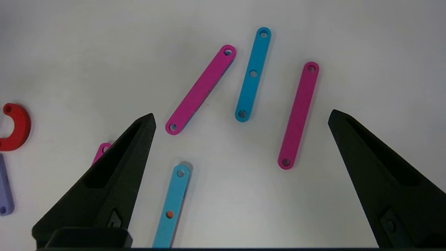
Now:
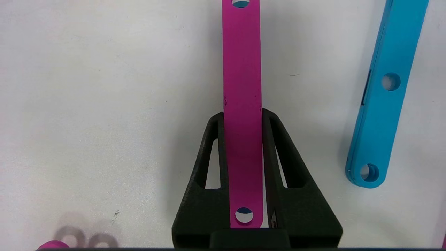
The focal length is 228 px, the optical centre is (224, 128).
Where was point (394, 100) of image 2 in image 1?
[253, 84]
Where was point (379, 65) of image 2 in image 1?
[247, 69]
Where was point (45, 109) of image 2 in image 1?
[107, 90]
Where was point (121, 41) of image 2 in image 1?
[140, 61]
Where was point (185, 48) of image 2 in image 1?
[166, 64]
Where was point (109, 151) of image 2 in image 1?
[132, 108]
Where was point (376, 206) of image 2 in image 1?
[248, 134]
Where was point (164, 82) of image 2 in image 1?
[156, 78]
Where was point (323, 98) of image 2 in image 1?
[225, 84]
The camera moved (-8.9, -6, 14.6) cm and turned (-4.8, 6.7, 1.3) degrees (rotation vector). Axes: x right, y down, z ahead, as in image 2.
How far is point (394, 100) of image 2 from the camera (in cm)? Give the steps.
Same point in image 1: (253, 84)
Lens distortion: small
With the camera's turn undone = (253, 84) rotated by (4.8, -6.7, -1.3) degrees = (225, 64)
Parallax in x = 225 - 394 = -169 px
Pixels from centre = 225 - 224 = 1 px
Depth = (focal length · move right - pixels from centre · move ahead) / parallax = (228 · (-8.9) - 1 · 14.6) / (-169) = (-2029.2 - 14.6) / (-169) = -2043.8 / (-169) = 12.1 cm
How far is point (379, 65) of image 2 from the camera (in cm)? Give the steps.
Same point in image 1: (247, 69)
Lens distortion: small
With the camera's turn undone = (247, 69) rotated by (4.8, -6.7, -1.3) degrees = (219, 48)
Parallax in x = 219 - 379 = -160 px
Pixels from centre = 219 - 224 = -5 px
Depth = (focal length · move right - pixels from centre · move ahead) / parallax = (228 · (-8.9) - (-5) · 14.6) / (-160) = (-2029.2 - (-73)) / (-160) = -1956.2 / (-160) = 12.2 cm
